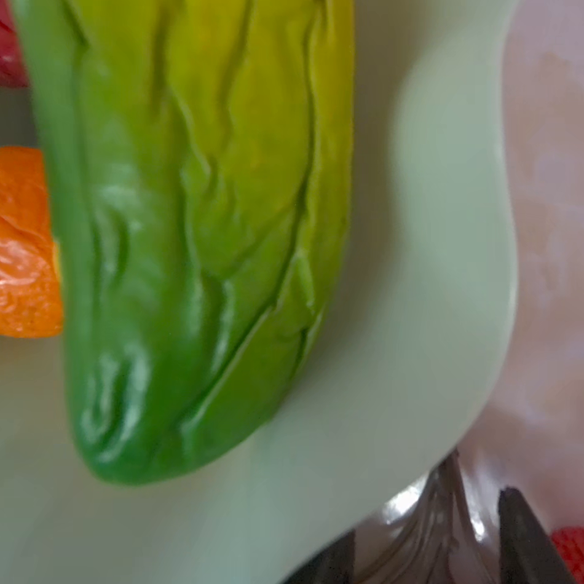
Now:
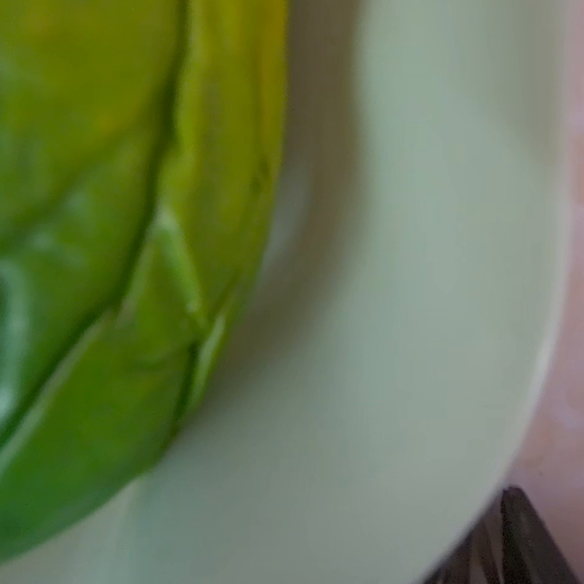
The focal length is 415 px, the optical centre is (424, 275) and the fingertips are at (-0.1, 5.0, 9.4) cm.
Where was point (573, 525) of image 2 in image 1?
[536, 499]
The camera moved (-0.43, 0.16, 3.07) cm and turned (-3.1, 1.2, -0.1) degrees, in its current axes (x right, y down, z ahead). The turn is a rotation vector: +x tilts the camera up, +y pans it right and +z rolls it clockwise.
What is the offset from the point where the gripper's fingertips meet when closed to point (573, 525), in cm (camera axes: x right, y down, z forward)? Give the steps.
Match in image 1: (536, 499)
Lens distortion: small
Without the rotation = (536, 499) rotated by (3.1, -1.2, 0.1) degrees = (523, 470)
Shift in y = 470 − 525 = -55 px
Pixels from centre = 470 − 275 = 195 px
Depth = (focal length × move down − pixels from centre × move ahead) / shift = (415 × 0.16 − 195 × 3.07) / (-55) = (66.4 − 598.65) / (-55) = -532.25 / (-55) = 9.7 cm
Right of the camera ≈ 3.5 cm
Down from the camera ≈ 5.5 cm
From the fingertips = (right, down, depth) − fingertips = (3.5, 5.5, 9.7) − (-0.1, 5.0, 9.4) = (3.6, 0.5, 0.3) cm
Between the fingers? maybe
